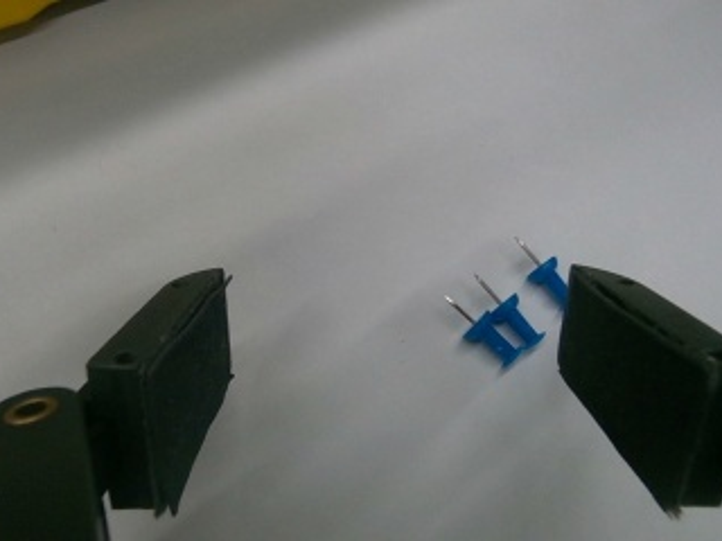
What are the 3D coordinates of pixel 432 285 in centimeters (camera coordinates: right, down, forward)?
(1.8, 0.4, 13.0)

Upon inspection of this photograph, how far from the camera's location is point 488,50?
6.92 inches

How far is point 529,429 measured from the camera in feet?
0.38

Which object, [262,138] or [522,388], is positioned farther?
[262,138]

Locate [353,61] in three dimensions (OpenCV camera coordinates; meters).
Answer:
(-0.003, -0.071, 0.167)

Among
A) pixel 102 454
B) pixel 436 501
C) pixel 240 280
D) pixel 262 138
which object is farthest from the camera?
pixel 262 138

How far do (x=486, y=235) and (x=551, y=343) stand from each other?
34mm

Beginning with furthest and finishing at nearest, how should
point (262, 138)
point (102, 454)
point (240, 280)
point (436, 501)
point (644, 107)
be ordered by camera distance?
point (644, 107)
point (262, 138)
point (240, 280)
point (436, 501)
point (102, 454)

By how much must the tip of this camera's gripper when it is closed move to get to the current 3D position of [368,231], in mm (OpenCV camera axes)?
(-4, -18, 22)

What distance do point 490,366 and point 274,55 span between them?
4.83 inches

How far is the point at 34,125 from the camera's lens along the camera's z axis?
142mm

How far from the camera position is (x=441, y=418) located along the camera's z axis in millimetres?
114

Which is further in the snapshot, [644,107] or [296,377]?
[644,107]

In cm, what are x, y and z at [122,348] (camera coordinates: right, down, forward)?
(-3.3, 1.1, 6.6)

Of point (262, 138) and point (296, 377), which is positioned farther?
point (262, 138)

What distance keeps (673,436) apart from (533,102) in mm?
125

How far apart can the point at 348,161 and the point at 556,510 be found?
10.4 cm

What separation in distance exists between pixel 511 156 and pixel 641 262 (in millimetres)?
48

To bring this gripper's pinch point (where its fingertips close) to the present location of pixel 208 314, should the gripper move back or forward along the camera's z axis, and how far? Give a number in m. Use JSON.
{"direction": "back", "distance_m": 0.031}

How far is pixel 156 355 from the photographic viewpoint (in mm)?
65

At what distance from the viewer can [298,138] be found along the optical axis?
14.9 cm

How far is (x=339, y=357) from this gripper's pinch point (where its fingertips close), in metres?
0.02

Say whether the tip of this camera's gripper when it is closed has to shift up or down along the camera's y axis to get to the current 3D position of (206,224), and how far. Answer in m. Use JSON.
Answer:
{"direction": "up", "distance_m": 0.020}

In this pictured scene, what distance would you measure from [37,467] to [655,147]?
7.11 inches

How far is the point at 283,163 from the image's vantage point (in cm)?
14.4

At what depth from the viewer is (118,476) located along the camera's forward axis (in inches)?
2.55

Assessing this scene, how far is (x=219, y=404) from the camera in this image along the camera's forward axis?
10.7 cm
